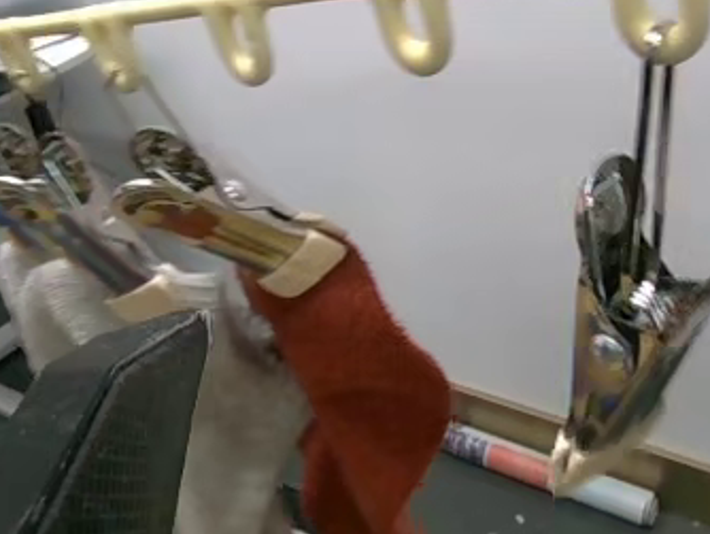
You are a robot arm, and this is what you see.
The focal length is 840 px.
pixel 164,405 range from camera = 3.5 inches
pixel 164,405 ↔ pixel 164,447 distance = 0.2 inches
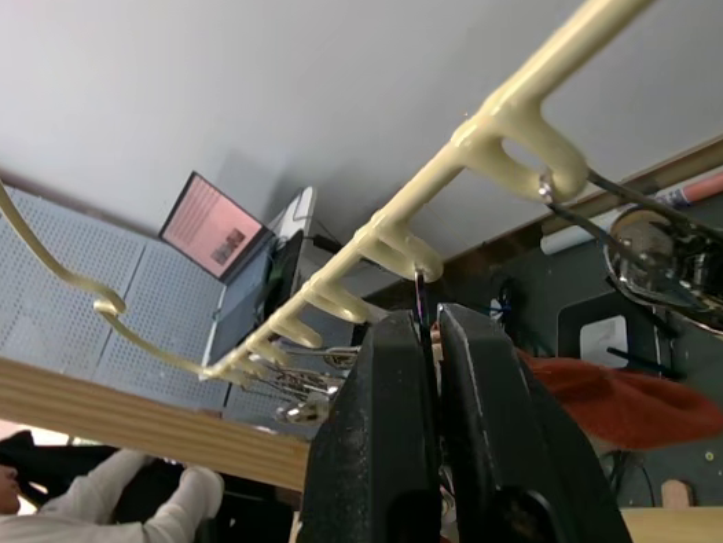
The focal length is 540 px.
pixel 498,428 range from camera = 2.5 inches
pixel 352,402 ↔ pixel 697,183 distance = 49.9 inches
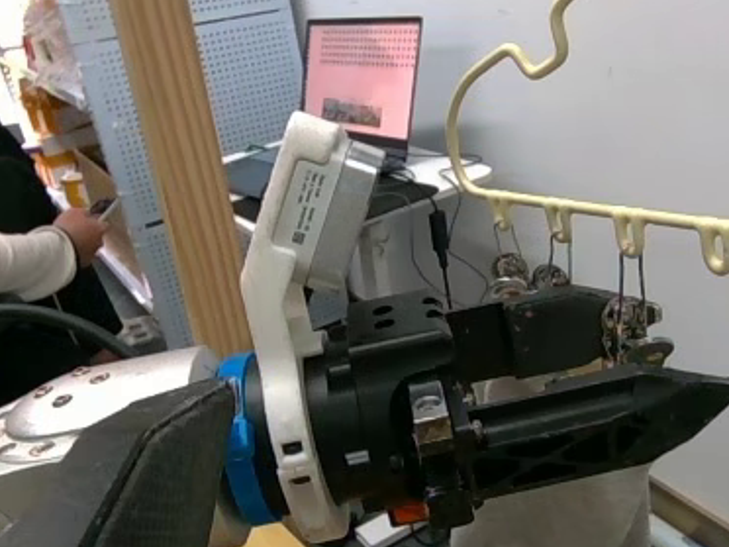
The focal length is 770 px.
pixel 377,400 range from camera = 7.8 inches
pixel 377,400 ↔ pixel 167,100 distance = 13.8 inches
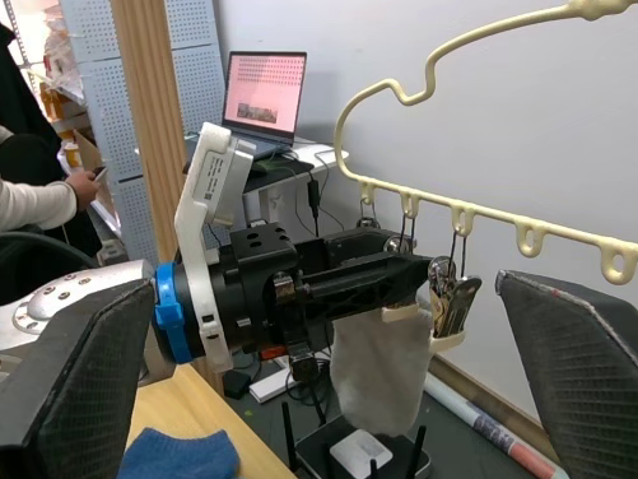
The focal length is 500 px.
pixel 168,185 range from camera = 19.4 inches
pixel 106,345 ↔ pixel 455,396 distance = 55.7 inches
